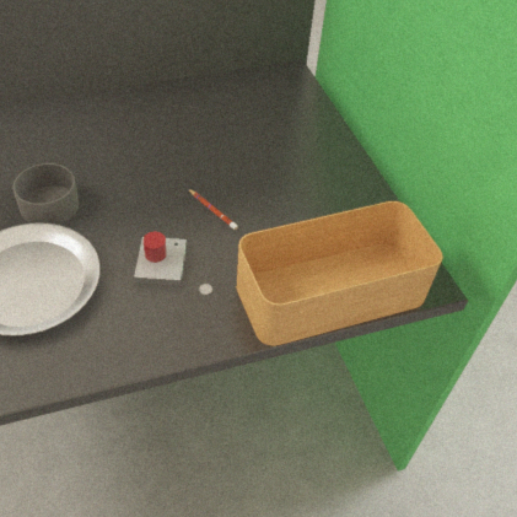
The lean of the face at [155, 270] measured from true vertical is 90°.
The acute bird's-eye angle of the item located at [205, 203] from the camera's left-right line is 46°.
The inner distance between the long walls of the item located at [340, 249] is 139 mm.
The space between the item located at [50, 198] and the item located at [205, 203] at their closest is 203 mm.
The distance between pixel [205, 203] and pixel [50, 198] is 286 mm.
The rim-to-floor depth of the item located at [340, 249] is 102 mm.
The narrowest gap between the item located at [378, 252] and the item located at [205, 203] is 104 mm.
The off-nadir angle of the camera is 41°.
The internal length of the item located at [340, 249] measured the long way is 286 mm.
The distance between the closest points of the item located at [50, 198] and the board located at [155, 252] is 146 mm.
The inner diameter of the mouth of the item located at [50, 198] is 102 mm.
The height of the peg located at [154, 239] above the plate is 36 mm.
